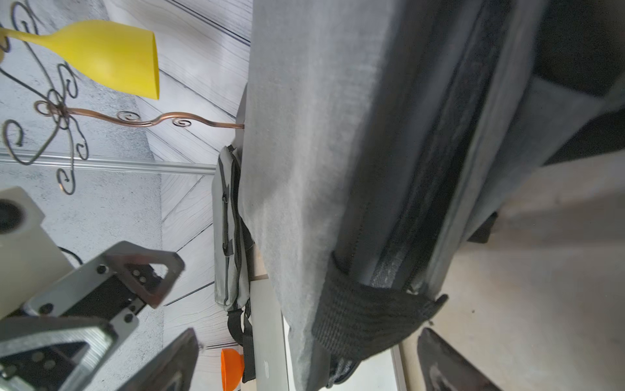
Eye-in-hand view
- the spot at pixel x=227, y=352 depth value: 63.5 cm
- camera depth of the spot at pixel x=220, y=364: 67.4 cm
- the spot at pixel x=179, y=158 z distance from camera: 73.2 cm
